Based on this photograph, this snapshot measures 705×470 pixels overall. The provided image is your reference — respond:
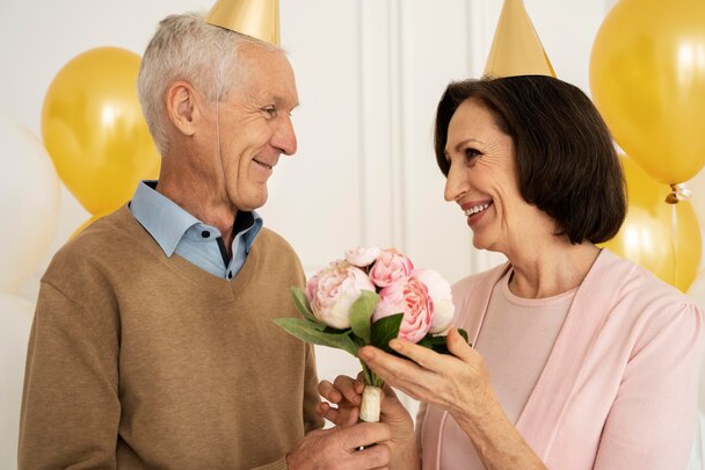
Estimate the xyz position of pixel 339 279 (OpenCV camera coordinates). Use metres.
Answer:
(-0.02, 0.07, 1.21)

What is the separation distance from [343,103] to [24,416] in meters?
2.18

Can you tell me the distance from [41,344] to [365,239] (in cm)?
199

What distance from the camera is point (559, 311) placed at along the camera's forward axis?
5.30 feet

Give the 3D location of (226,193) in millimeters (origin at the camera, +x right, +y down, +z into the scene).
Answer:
(-295, -98, 1683)

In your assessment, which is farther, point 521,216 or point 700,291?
point 700,291

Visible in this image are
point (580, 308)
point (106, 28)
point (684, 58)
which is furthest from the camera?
point (106, 28)

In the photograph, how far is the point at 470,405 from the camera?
1311 mm

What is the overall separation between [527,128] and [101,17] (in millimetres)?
2238

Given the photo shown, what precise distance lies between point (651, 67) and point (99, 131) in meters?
1.79

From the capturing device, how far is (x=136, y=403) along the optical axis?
1.48 m

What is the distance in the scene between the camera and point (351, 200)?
3283 millimetres

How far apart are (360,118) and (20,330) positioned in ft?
5.70

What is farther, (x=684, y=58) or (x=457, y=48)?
(x=457, y=48)

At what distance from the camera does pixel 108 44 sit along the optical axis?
10.4 ft

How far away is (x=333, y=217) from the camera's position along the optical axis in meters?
3.28

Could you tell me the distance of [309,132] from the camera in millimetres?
3260

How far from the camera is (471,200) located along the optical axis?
67.8 inches

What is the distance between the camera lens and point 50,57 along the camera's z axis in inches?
123

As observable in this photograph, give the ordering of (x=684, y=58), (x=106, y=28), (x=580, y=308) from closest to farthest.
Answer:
(x=580, y=308) → (x=684, y=58) → (x=106, y=28)

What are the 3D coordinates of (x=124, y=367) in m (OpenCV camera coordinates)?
(-0.47, 0.27, 1.47)

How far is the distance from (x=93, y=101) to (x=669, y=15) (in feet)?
6.09

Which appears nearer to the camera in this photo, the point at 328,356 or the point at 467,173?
the point at 467,173
